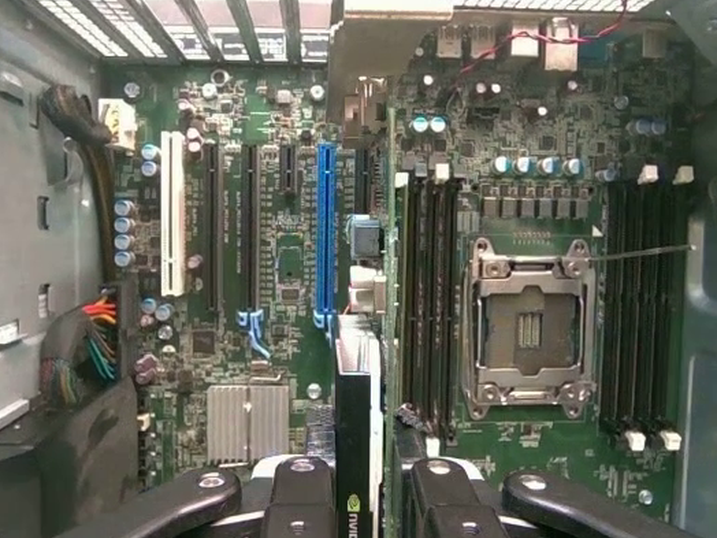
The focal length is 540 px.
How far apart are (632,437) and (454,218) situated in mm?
156

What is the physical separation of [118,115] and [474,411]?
0.250 meters

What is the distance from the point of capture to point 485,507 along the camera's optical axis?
9.2cm

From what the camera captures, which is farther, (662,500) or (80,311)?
(662,500)

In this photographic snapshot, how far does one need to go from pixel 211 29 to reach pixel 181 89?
0.190ft

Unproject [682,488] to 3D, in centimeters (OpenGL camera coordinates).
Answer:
(18.7, -12.7, -32.0)

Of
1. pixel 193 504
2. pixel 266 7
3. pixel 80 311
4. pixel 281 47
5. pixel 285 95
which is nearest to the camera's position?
pixel 193 504

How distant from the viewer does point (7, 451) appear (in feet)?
0.573

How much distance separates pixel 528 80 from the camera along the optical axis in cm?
29.8

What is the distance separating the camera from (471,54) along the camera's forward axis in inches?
11.05

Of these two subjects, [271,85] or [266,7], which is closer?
[266,7]

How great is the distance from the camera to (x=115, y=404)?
0.246m

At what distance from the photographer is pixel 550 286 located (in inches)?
12.03

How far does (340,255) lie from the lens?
296mm

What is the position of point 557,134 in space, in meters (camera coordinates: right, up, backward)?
(0.111, 0.075, -0.304)

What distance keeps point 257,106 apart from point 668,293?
0.837 ft

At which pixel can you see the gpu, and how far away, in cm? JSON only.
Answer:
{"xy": [359, 470], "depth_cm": 12.1}

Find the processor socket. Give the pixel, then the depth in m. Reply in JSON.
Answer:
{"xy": [530, 327], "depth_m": 0.309}

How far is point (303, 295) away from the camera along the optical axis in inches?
11.78
